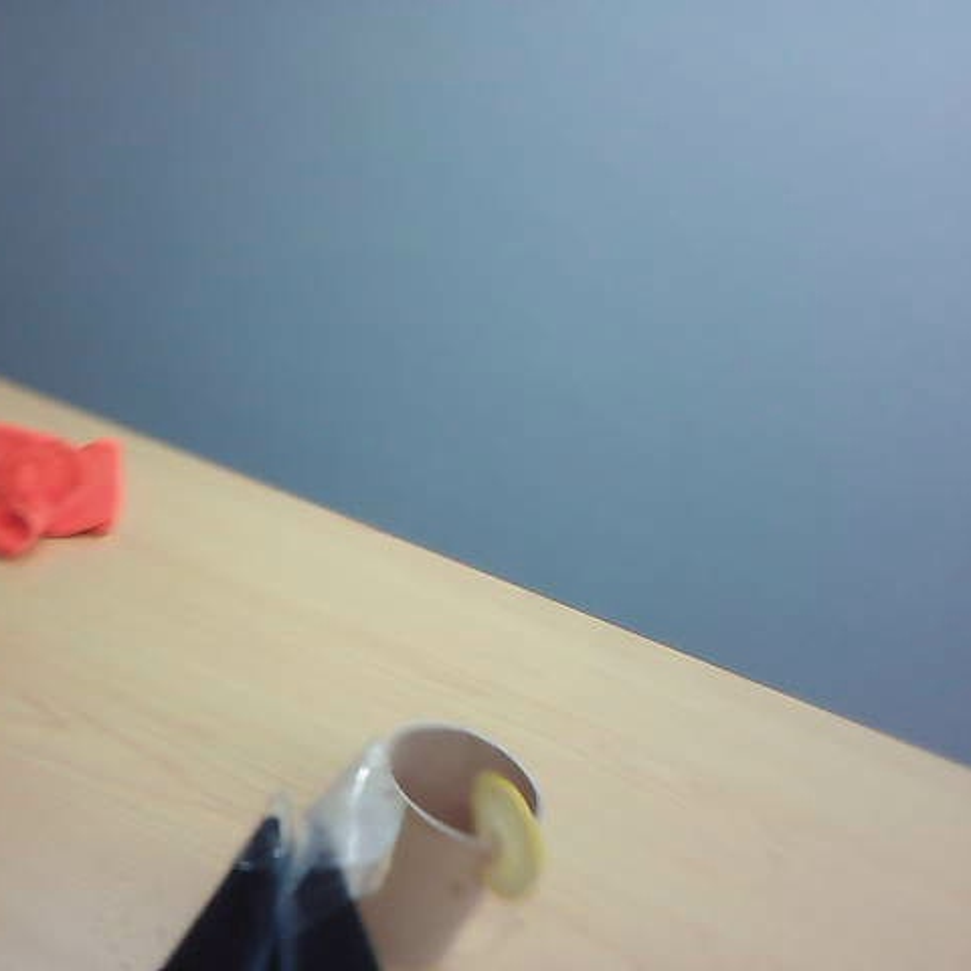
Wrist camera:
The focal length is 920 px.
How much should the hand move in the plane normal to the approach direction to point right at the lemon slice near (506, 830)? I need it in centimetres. 6.1 centimetres right and 23.5 centimetres down
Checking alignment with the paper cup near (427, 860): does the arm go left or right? Right
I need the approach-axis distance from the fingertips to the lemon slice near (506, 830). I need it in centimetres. About 20.5 centimetres
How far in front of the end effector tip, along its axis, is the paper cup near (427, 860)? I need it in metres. About 0.207 metres
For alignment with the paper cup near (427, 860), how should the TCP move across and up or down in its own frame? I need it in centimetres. 2.8 centimetres right and 25.6 centimetres down
